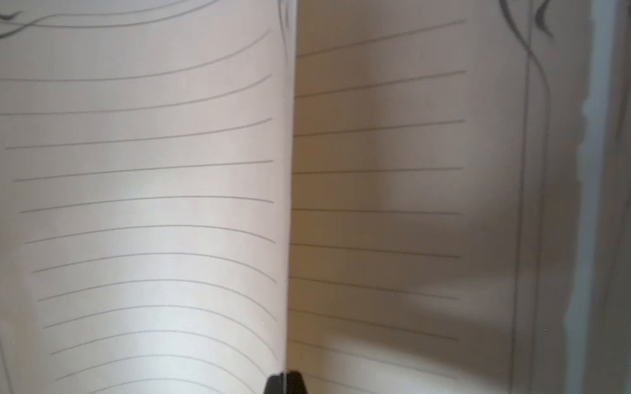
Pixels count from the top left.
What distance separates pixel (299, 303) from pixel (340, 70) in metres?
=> 0.075 meters or so.
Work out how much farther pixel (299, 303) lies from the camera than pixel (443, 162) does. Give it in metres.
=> Approximately 0.022 meters.
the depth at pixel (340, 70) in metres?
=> It's about 0.100 meters away.
